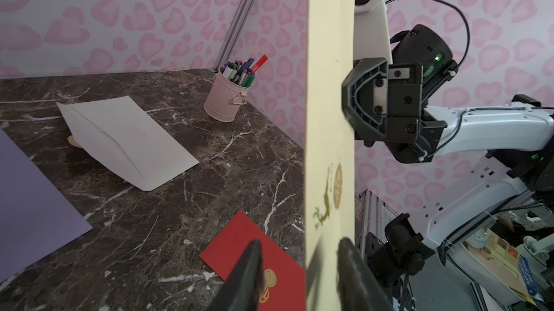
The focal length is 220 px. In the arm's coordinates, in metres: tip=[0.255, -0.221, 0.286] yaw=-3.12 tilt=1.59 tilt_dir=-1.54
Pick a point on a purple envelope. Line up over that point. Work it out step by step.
Purple envelope: at (37, 221)
Where the gripper would land: (300, 249)
Offset right in the picture ≈ -0.199 m
Offset up in the picture ≈ 0.127 m
Picture right, in the arm's axes = (cos(yaw), sin(yaw)) = (cos(-3.12), sin(-3.12)) = (-1.000, -0.022)
Picture up, in the arm's axes = (-sin(yaw), cos(yaw)) = (0.022, -1.000)
Move = offset right × picture right + offset up × picture up = -0.199 × (-1.000, -0.022) + 0.127 × (0.022, -1.000) = (0.202, -0.123) m
Goal = tip + move = (0.255, -0.221) + (0.202, -0.123) = (0.457, -0.344) m
Distance to move = √(0.202² + (-0.123)²) = 0.237 m
Already lined up (within 0.02 m)? 0.237 ≥ 0.02, so no
